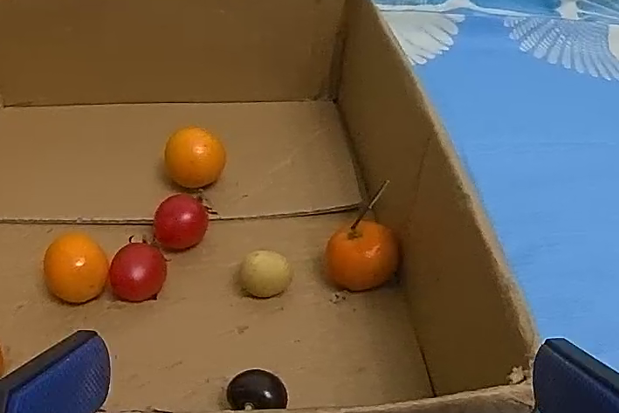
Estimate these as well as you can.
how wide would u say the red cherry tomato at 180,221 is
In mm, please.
31 mm.

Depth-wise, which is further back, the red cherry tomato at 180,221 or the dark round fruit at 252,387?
The red cherry tomato.

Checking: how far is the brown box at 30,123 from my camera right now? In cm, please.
46.1 cm.

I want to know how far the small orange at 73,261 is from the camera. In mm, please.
327 mm.

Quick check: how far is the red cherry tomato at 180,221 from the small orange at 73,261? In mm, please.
66 mm.

